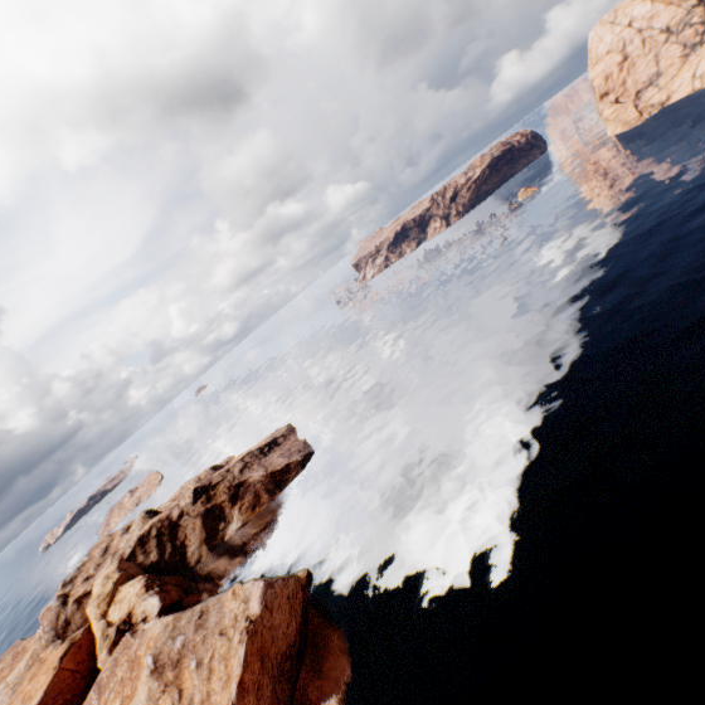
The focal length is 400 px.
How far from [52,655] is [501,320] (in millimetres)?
83192

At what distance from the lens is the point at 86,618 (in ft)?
215

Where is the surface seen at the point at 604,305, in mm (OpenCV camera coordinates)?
(32501, -6020, 53415)

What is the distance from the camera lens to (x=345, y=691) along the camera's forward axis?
32729 mm

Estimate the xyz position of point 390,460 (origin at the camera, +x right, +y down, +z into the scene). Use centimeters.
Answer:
(521, 1505, 5627)

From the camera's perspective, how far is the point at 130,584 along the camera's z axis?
58138 millimetres

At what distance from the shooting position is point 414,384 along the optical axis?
70.7 meters

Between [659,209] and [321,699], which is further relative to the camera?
[659,209]

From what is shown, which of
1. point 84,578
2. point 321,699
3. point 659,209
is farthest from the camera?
point 84,578

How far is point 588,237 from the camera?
73757 millimetres

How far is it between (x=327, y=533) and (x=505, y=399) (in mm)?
28130

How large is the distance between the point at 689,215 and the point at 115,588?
99.4 metres

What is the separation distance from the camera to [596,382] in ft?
142

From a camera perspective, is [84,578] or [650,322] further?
[84,578]

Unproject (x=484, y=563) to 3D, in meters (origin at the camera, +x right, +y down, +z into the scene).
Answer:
(10.96, 17.75, 34.30)

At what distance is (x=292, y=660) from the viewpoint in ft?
121

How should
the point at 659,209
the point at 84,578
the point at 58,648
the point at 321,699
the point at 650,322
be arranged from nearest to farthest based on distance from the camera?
1. the point at 321,699
2. the point at 650,322
3. the point at 58,648
4. the point at 659,209
5. the point at 84,578

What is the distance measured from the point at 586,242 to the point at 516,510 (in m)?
56.0

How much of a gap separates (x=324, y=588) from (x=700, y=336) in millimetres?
45363

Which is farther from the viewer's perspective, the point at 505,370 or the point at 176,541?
the point at 176,541

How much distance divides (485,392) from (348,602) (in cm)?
3050

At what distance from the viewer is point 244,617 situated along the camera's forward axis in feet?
119

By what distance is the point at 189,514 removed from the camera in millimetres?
70138
